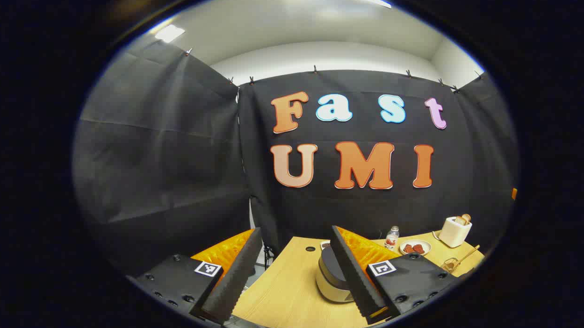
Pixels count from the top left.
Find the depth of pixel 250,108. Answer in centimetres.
I'd estimate 102.6 centimetres.
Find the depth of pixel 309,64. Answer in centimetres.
I'd estimate 92.1 centimetres.
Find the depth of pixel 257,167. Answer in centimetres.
I'd estimate 102.1 centimetres.
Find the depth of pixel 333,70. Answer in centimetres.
I'd estimate 84.6 centimetres.
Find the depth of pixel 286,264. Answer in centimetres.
I'd estimate 55.1 centimetres.
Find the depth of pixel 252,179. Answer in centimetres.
I'd estimate 102.5 centimetres.
